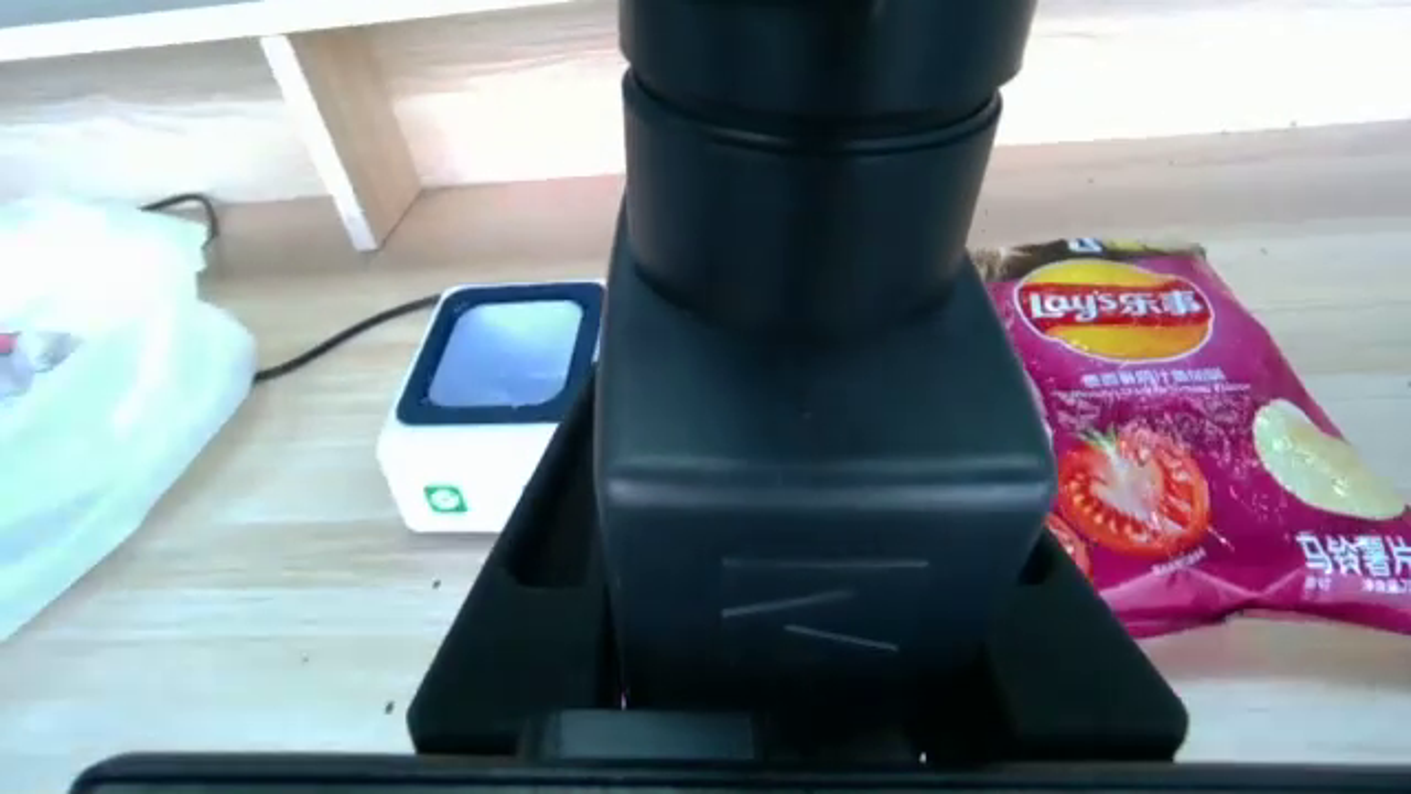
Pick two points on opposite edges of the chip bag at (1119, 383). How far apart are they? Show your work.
Physical size: about 18.3 cm
Opposite edges: (1011, 249), (1306, 614)
Size in the image = sqrt((1306 - 1011)^2 + (614 - 249)^2) = 469 px
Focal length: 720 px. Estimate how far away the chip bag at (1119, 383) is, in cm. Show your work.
Depth = focal length * physical size / size in the image = 720 * 18.3 / 469 = 28.1 cm
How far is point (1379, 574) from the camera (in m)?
0.229
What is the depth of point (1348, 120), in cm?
49.6
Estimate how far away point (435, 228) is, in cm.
53.0
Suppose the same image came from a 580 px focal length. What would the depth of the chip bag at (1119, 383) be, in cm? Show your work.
Depth = focal length * physical size / size in the image = 580 * 18.3 / 469 = 22.6 cm
